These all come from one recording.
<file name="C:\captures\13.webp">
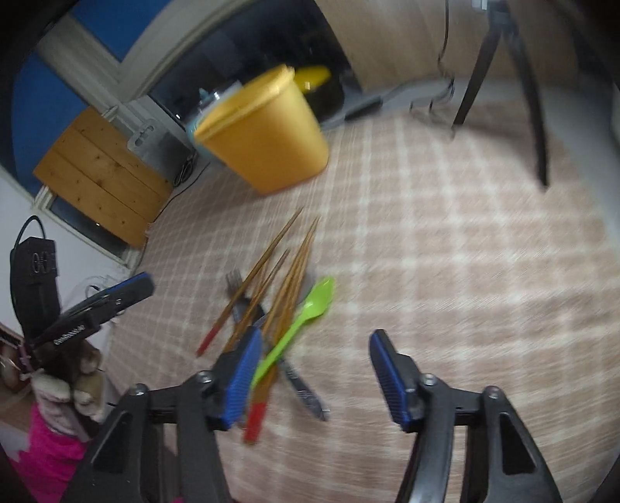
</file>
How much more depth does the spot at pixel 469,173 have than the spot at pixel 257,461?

30 mm

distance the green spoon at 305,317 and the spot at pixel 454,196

190 mm

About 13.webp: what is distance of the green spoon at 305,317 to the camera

215 mm

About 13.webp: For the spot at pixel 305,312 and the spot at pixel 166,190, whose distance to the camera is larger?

the spot at pixel 166,190

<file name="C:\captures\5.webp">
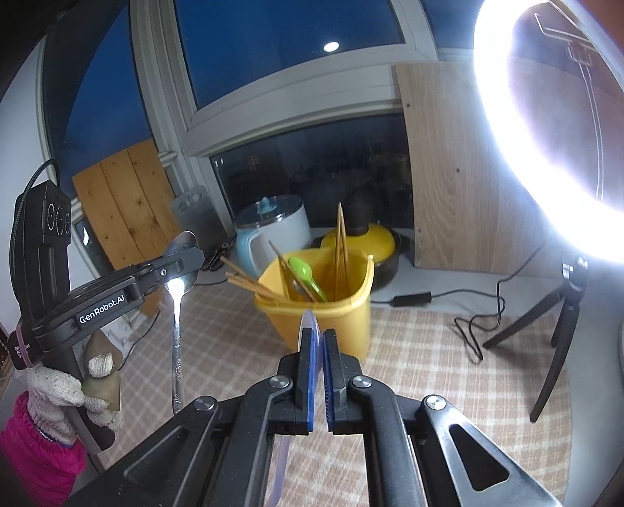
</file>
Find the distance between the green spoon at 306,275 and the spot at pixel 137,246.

498 mm

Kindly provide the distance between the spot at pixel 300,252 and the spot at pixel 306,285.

48 mm

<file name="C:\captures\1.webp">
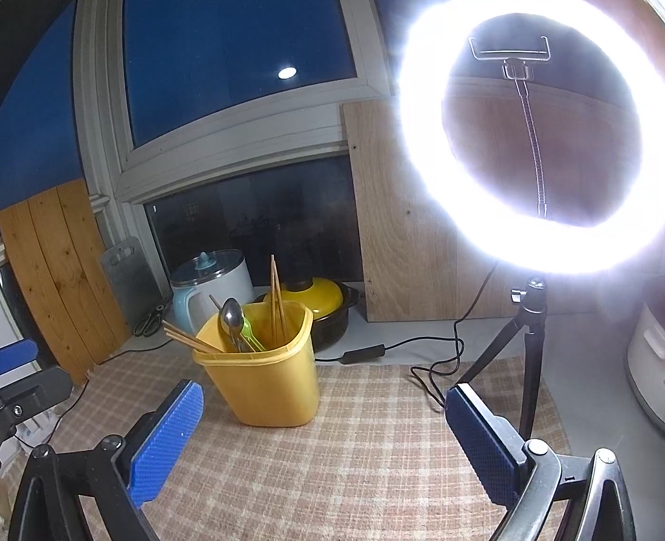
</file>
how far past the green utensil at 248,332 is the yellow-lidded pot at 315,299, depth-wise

102 mm

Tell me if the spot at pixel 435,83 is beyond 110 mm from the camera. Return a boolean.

true

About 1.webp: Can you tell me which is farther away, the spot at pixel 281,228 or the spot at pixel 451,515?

the spot at pixel 281,228

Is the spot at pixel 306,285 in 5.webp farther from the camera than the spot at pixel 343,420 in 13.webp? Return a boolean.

true

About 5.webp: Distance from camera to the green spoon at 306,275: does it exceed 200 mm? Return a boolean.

true

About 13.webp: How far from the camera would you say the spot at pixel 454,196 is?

201 mm

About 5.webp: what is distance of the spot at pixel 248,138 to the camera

539 mm

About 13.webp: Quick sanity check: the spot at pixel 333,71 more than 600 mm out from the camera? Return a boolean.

false

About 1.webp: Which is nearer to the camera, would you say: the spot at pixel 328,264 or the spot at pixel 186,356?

the spot at pixel 186,356

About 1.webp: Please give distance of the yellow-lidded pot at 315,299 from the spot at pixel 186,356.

302 mm

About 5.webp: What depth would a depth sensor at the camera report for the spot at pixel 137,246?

515 mm

